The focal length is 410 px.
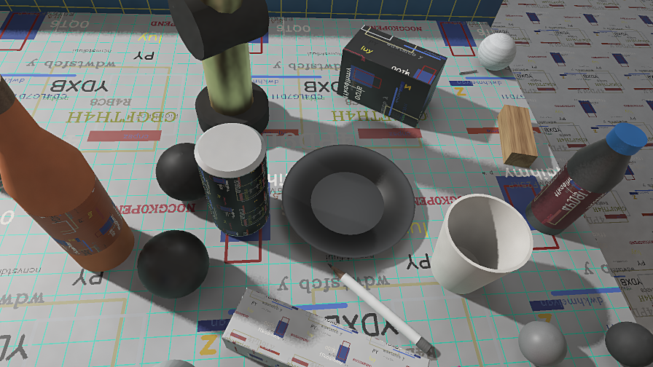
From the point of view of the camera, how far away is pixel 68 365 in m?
0.381

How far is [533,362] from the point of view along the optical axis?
0.398 m

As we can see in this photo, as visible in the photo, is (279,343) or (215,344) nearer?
(279,343)

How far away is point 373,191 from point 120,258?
11.54 inches

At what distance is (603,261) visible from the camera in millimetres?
489

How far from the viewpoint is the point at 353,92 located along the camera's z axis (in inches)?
23.35

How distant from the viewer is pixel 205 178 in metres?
0.385

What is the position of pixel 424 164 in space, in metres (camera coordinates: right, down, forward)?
(0.130, -0.026, 0.550)

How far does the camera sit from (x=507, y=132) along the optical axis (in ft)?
1.853

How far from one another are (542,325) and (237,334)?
290 millimetres

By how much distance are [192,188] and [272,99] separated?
20.6 centimetres

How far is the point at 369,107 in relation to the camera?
59.9 cm

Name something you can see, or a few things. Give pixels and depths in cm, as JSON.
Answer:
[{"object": "block", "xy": [517, 136], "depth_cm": 55.8}, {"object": "bottle", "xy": [584, 180], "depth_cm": 42.2}, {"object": "pen", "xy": [382, 310], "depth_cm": 42.3}, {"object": "plate", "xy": [348, 201], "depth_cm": 50.3}]

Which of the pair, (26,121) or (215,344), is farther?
(215,344)

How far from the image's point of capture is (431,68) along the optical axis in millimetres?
539

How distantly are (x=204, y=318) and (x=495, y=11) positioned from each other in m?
0.687

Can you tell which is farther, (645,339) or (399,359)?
(645,339)

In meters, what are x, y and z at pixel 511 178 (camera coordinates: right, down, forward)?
(0.244, -0.006, 0.548)
